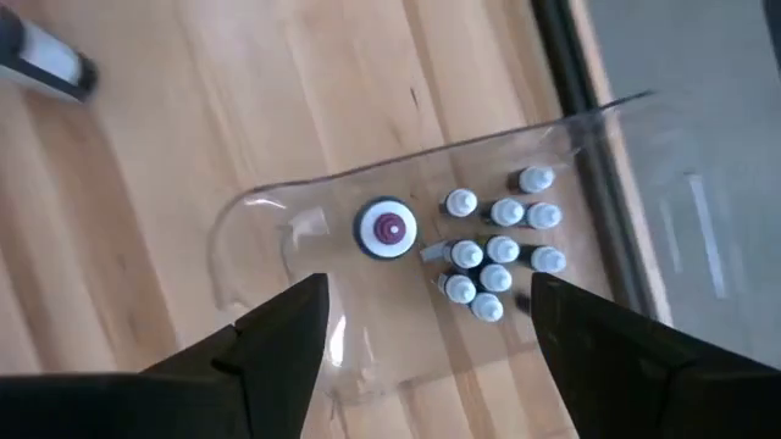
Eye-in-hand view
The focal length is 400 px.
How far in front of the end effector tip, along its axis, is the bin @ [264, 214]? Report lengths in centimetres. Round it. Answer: about 17 centimetres
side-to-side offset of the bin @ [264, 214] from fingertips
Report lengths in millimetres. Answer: 106 millimetres left
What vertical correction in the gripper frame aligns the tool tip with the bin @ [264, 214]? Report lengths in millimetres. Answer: 38 millimetres down
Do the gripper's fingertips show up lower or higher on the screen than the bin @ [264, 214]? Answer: lower
